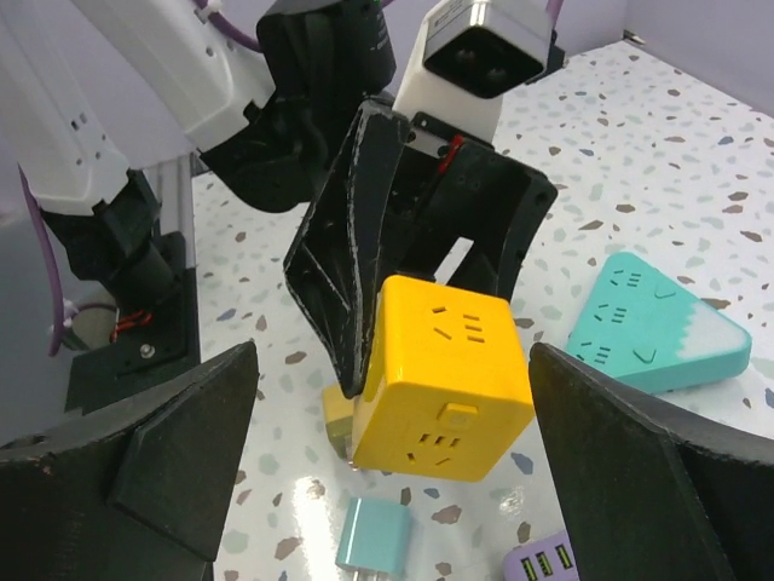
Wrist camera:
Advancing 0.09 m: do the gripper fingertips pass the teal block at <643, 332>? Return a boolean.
false
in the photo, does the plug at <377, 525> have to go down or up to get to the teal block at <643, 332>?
up
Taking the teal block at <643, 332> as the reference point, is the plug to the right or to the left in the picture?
left
